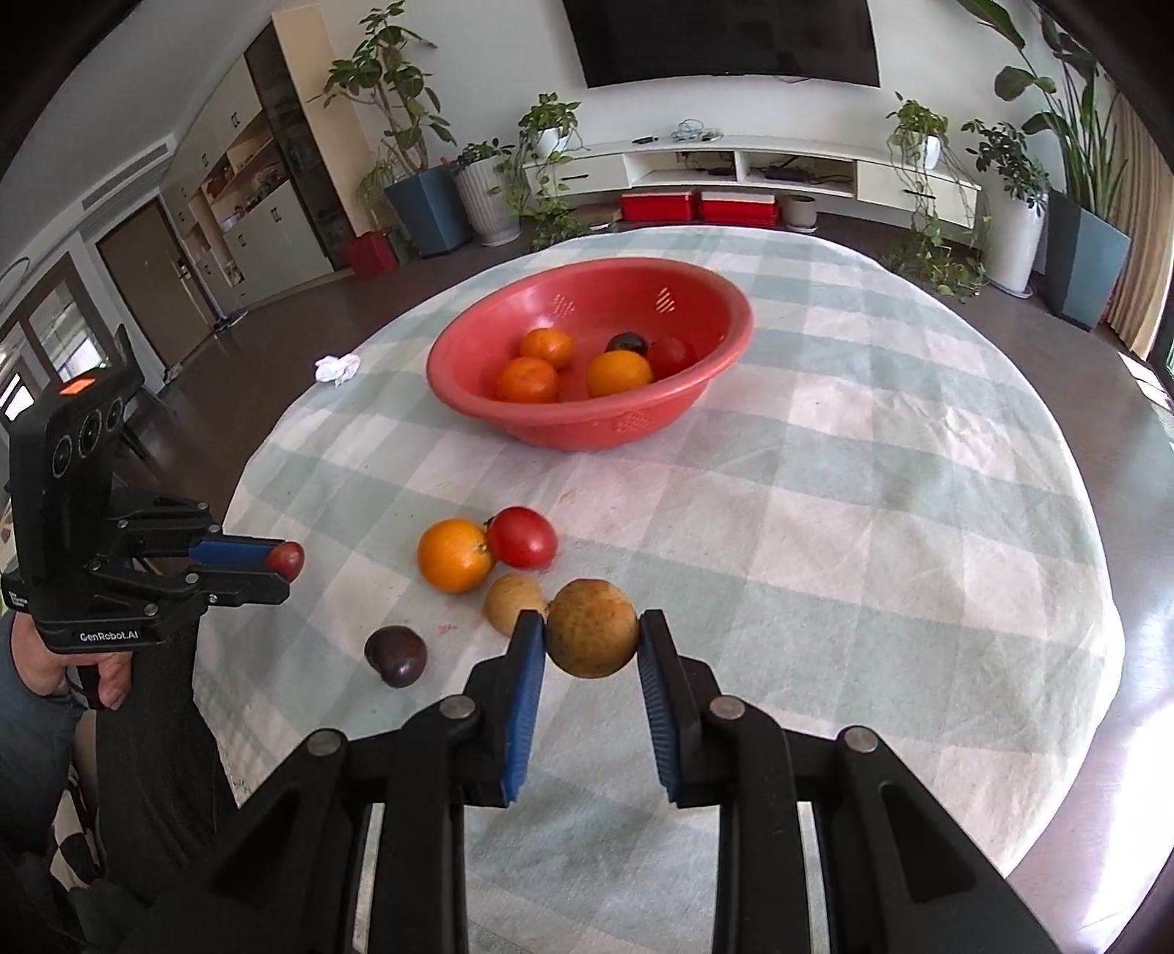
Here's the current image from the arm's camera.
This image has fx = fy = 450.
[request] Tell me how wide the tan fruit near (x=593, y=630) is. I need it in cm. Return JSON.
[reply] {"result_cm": 2}
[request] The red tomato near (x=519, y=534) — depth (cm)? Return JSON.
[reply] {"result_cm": 20}
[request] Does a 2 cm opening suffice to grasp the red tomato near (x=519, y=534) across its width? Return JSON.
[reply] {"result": false}
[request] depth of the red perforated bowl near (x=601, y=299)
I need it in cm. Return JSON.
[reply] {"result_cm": 32}
